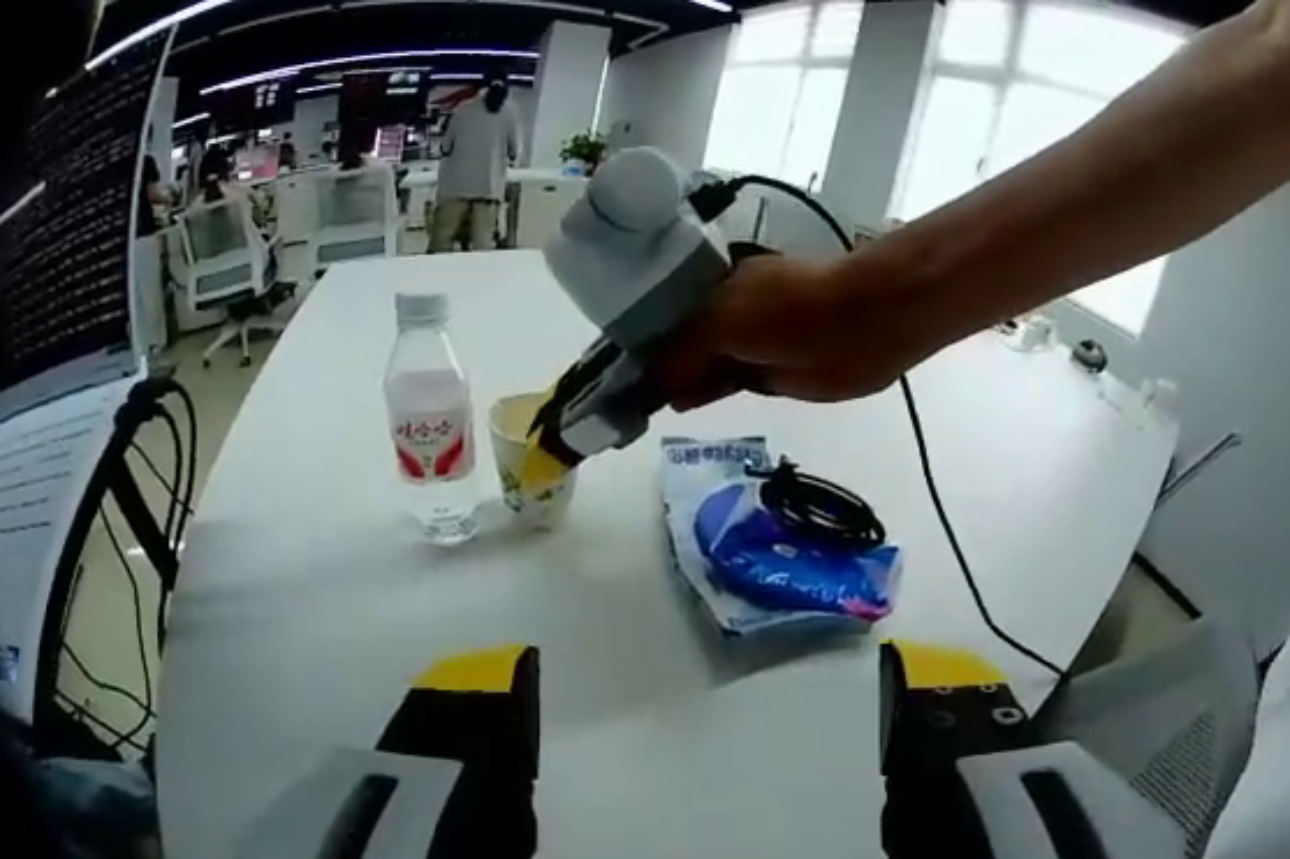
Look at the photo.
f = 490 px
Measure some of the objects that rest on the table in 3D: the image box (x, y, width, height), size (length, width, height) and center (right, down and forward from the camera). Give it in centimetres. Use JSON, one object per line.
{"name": "blue plastic snack bag", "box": [660, 438, 241, 199], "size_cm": [21.9, 14.1, 3.6], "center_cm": [8.2, 7.5, 35.7]}

